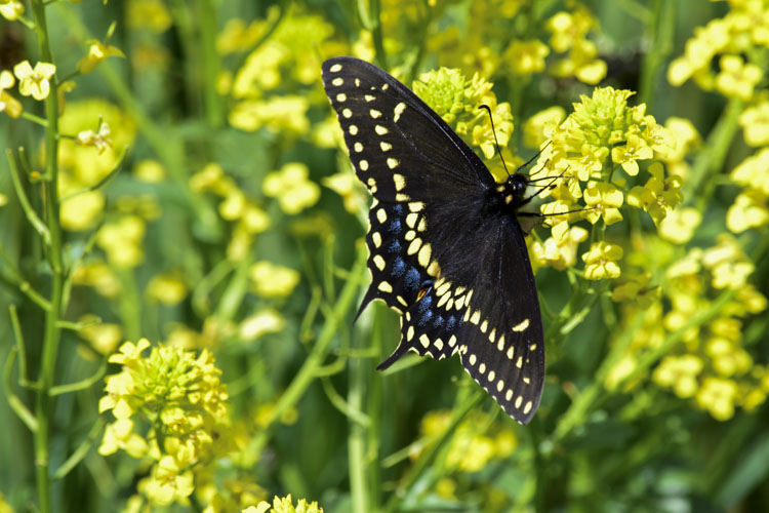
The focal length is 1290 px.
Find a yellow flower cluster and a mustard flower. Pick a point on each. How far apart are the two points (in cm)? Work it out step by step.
Yellow flower cluster: at (594, 173), depth ≈ 28.1 cm
Mustard flower: at (167, 408), depth ≈ 28.4 cm
Offset across the image ≈ 10.6 cm
Depth offset = 28.4 - 28.1 = 0.3 cm
Total distance = sqrt(offset across the image^2 + depth offset^2) = sqrt(10.6^2 + 0.3^2) = 10.6 cm
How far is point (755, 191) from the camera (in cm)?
32.7
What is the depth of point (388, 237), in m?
0.302
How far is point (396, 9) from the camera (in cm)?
34.0
